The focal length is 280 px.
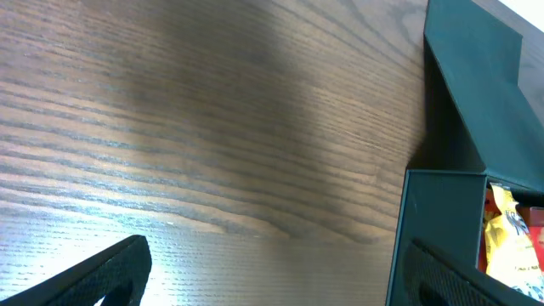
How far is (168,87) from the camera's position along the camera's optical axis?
0.679 ft

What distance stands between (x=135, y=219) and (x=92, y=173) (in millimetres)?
43

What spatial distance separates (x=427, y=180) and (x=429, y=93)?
110mm

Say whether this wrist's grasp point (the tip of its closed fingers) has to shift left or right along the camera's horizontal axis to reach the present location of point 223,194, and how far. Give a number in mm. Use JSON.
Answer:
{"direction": "left", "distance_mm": 40}

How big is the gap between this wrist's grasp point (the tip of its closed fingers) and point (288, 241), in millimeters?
158

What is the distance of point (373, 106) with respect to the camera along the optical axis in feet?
0.947

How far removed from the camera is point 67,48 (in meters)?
0.181

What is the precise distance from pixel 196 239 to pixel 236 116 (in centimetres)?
10.2

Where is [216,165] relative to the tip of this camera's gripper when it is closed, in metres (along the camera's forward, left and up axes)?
(0.126, 0.045, 0.024)

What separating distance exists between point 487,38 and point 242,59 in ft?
1.134

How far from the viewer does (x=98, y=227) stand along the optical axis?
0.614 feet

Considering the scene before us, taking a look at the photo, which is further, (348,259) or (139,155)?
(348,259)

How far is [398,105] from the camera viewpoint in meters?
0.304

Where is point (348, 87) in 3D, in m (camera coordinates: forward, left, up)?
(0.276, -0.074, 0.065)

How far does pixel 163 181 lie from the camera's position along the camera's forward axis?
8.06 inches

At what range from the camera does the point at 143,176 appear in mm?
199

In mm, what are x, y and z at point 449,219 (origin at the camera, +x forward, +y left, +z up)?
(253, -162, -62)

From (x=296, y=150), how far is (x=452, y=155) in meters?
0.220

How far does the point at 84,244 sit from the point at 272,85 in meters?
0.184

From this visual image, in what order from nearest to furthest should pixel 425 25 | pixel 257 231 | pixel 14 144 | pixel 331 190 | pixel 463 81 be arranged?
1. pixel 14 144
2. pixel 257 231
3. pixel 331 190
4. pixel 463 81
5. pixel 425 25

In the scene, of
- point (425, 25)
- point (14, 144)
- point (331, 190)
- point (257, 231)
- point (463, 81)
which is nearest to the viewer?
point (14, 144)

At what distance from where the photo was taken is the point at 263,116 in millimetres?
238

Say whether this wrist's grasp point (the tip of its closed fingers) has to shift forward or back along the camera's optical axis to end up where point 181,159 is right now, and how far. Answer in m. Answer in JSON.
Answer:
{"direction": "forward", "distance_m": 0.115}

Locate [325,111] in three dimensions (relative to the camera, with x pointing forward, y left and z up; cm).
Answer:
(26.5, -4.9, 3.9)

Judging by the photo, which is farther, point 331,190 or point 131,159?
point 331,190

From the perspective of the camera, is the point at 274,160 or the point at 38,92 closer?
the point at 38,92

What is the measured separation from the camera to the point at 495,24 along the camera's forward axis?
0.373 m
